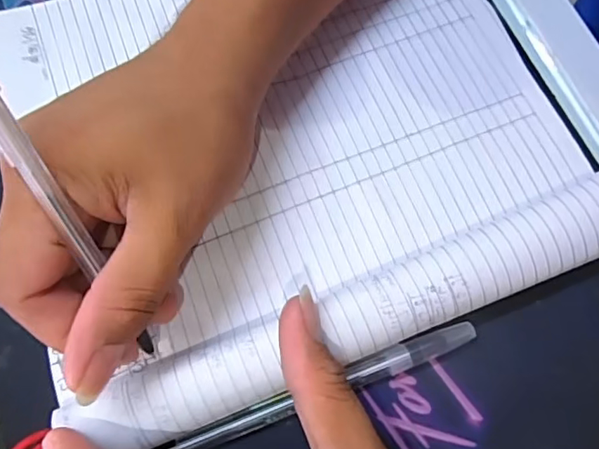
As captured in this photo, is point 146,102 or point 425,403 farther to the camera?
point 425,403

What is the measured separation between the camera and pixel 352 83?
10.00 inches

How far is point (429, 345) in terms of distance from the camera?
0.748 ft

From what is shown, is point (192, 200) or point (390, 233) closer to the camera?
point (192, 200)

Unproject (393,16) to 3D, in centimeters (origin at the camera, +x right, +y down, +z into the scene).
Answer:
(4.9, -10.8, 26.5)

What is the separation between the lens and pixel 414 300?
21.4cm

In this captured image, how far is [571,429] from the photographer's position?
22.9 cm

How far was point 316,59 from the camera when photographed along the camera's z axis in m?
0.26

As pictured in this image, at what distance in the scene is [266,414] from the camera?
8.65 inches

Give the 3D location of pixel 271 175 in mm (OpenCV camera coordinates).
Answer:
(-13, -23, 240)

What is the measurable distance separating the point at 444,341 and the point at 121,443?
0.13m

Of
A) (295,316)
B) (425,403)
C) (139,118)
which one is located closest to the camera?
(139,118)

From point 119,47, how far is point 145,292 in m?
0.15

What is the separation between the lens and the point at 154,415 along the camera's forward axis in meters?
0.20

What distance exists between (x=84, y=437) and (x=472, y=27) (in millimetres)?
252

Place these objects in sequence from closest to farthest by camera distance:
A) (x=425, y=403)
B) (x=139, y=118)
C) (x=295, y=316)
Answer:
(x=139, y=118)
(x=295, y=316)
(x=425, y=403)

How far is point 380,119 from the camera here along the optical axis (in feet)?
0.81

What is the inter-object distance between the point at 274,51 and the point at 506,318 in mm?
156

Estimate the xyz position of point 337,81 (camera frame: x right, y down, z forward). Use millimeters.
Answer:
(19, -71, 254)

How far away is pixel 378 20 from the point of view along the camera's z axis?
10.42 inches

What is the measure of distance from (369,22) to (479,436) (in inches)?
7.87

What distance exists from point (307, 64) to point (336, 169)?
0.06 meters
